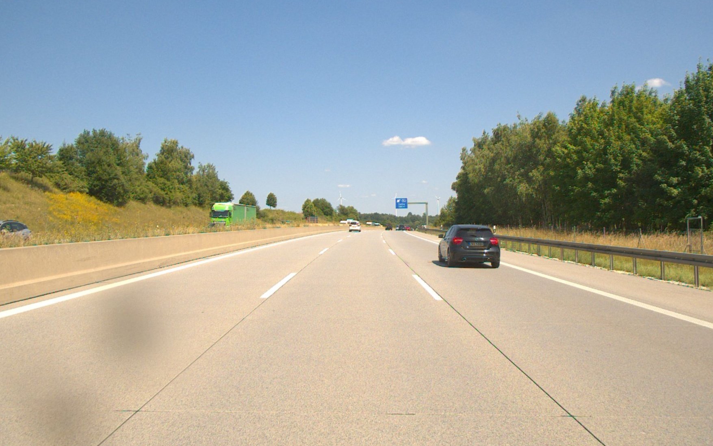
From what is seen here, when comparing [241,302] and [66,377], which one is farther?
[241,302]

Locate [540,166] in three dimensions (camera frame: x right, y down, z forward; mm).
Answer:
(20005, -5903, 71027)

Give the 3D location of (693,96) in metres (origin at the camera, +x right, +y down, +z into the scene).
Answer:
(20.90, -7.45, 40.21)

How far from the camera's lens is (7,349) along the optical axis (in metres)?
7.71

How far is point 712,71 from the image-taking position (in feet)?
135

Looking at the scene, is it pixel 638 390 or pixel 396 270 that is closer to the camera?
pixel 638 390

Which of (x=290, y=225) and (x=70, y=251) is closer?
(x=70, y=251)

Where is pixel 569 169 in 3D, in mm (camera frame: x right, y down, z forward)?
(18931, -4514, 57755)

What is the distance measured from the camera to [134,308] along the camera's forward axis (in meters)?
11.2

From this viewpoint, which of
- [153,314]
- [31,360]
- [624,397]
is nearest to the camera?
[624,397]

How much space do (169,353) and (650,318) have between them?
7.66 m

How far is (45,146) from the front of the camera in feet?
251

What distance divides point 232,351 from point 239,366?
922mm

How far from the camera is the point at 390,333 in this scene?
9003mm

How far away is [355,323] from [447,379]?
3.55m

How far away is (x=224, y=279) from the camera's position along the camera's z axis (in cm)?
1657

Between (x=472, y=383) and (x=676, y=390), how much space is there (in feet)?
6.18

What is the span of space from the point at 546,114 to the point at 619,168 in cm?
2511

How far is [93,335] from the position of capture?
28.3 ft

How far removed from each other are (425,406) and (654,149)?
45.3 m

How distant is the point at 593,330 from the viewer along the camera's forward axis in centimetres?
937

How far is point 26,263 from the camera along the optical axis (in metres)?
12.4

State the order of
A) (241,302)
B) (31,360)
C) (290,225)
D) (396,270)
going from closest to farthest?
(31,360), (241,302), (396,270), (290,225)
